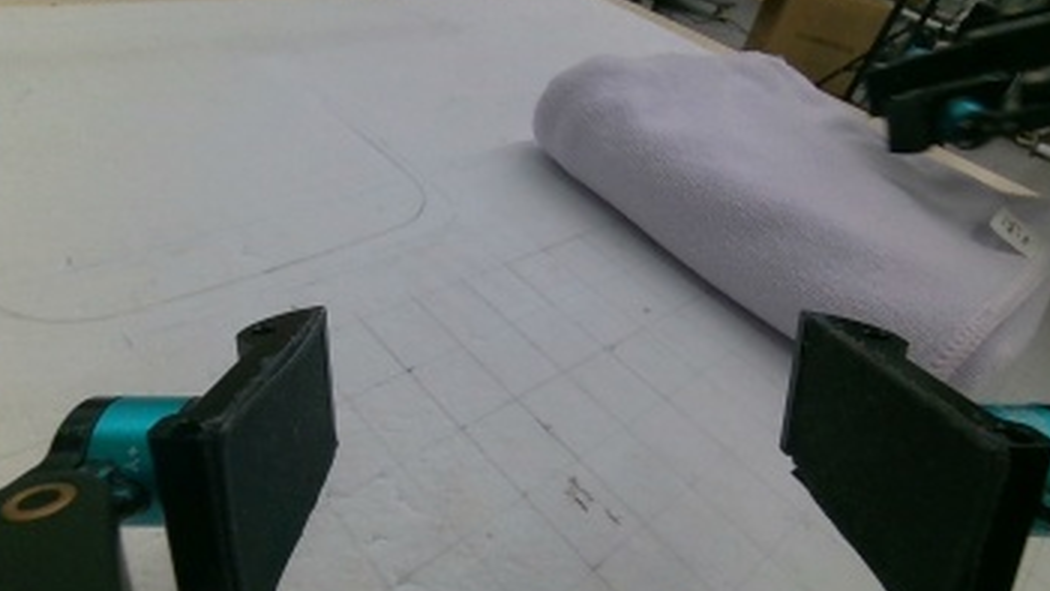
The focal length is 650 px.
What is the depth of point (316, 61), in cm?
32.5
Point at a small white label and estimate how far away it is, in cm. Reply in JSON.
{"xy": [1027, 250], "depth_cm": 22.0}
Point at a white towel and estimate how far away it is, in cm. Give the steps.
Position in the image: (820, 223)
Endpoints: (557, 82), (1035, 326)
Size in the image = sqrt((1035 - 557)**2 + (326 - 82)**2) = 537 px
Real size ~ 18.5 cm
Distance = focal length * real size / size in the image = 650 * 18.5 / 537 = 22.4 cm
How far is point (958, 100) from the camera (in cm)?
25.4
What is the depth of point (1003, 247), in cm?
22.3
